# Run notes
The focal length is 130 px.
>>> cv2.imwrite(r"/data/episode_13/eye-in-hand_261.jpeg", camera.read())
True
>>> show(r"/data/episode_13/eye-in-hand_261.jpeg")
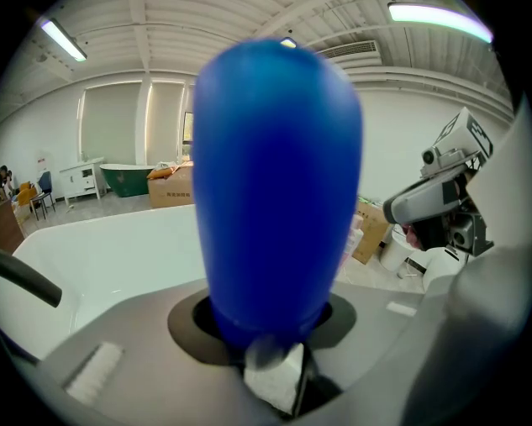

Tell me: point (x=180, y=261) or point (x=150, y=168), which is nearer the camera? Point (x=180, y=261)
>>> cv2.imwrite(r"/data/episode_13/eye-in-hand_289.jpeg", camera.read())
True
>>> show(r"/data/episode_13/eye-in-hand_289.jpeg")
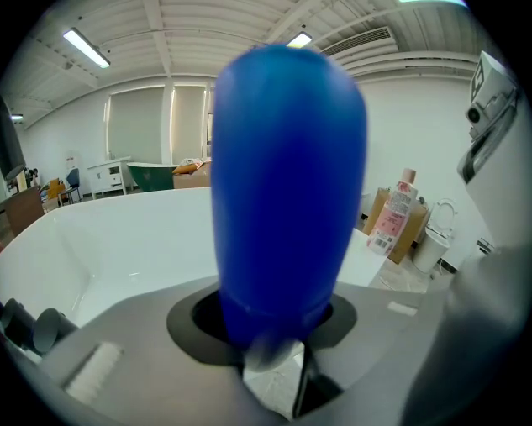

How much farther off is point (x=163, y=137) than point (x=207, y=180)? ~17.3 inches
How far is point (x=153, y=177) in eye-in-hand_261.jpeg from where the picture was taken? ~57.5 inches
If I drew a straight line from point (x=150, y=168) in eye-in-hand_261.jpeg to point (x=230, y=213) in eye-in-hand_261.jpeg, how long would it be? ~118.9 inches
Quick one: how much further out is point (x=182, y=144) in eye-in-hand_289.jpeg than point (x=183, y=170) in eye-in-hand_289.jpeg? ~36.9 inches
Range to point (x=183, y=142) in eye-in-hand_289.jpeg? ~102.9 inches
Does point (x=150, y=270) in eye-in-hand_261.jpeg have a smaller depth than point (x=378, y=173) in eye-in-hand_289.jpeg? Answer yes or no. Yes
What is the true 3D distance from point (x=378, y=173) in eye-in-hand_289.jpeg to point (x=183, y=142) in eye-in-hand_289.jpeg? ~168.8 inches
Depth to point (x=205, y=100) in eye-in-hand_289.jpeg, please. ~93.8 inches
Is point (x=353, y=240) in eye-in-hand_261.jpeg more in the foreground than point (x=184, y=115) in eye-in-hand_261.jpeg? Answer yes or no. Yes
